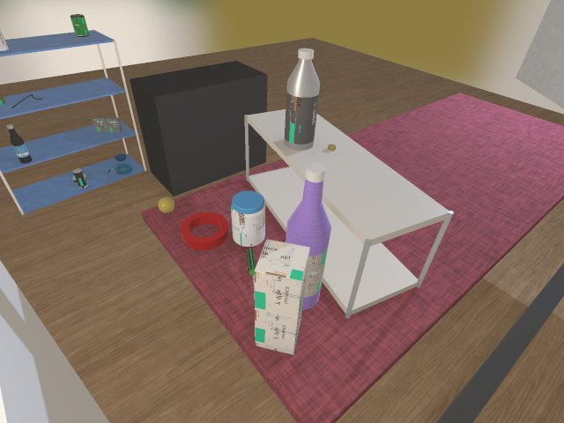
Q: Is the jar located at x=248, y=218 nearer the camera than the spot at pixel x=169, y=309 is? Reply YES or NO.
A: YES
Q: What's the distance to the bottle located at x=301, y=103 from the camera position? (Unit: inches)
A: 27.4 inches
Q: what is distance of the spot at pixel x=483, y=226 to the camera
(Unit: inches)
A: 35.4 inches
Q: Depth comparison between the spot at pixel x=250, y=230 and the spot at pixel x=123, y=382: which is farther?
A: the spot at pixel x=123, y=382
